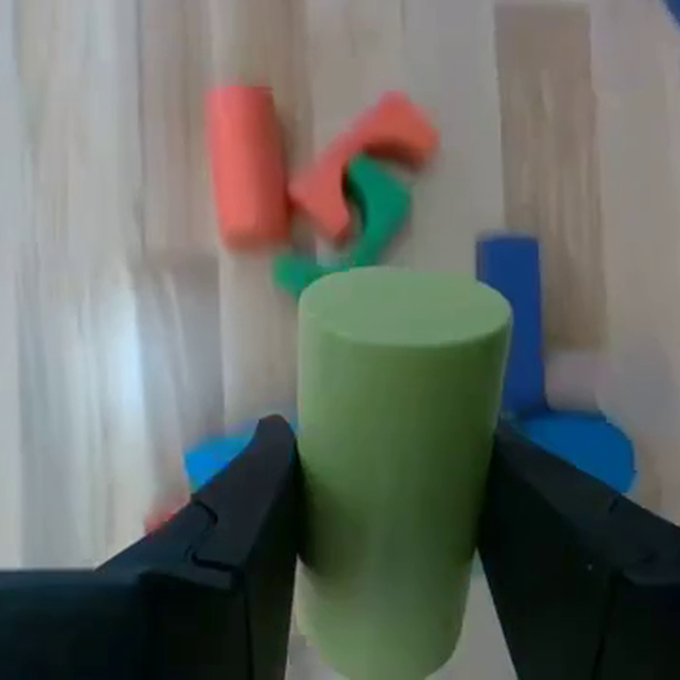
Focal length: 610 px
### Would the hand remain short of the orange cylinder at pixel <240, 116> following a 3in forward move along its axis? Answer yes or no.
yes

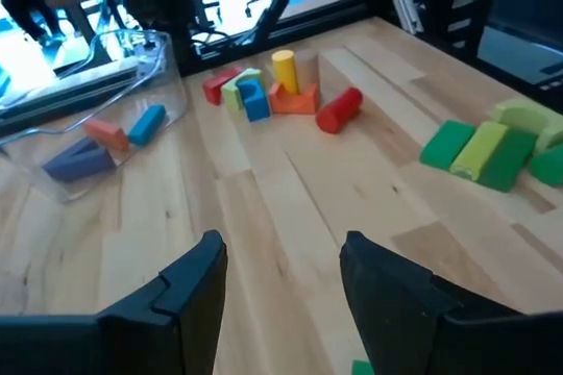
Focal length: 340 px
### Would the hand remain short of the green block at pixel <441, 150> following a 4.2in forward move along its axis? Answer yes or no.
yes

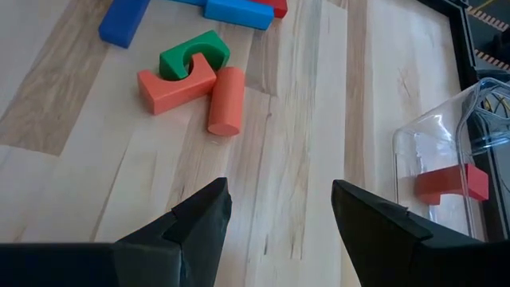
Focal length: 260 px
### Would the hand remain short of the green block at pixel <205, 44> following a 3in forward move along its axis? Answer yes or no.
yes

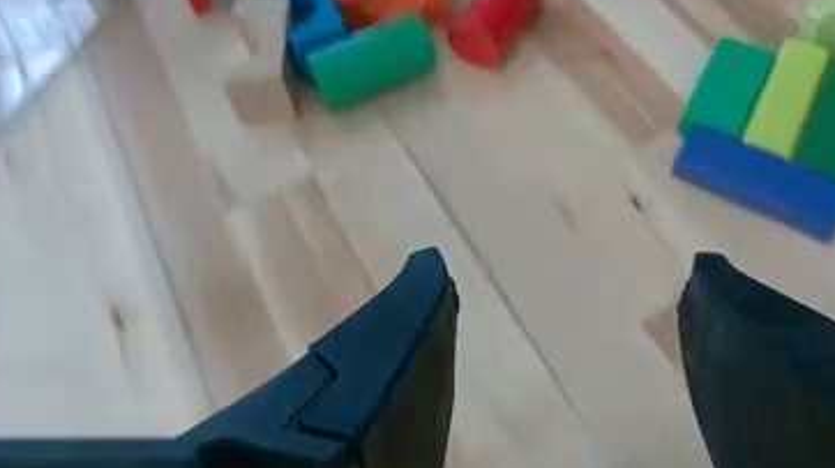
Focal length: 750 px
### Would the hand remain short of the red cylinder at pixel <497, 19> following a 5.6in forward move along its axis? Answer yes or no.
yes

